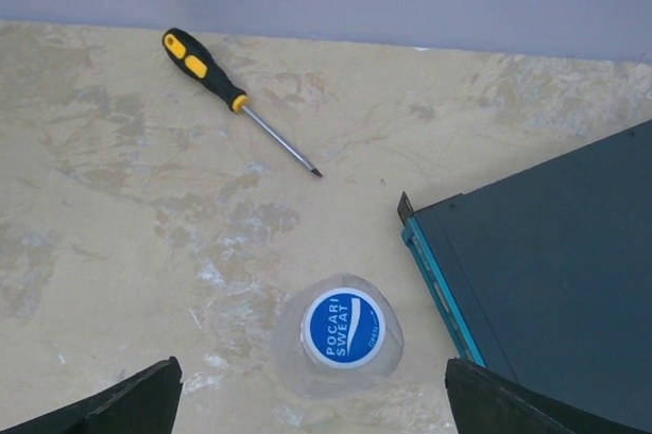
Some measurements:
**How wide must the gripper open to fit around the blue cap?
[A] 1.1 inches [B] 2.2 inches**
A

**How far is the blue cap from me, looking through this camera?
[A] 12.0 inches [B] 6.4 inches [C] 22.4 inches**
B

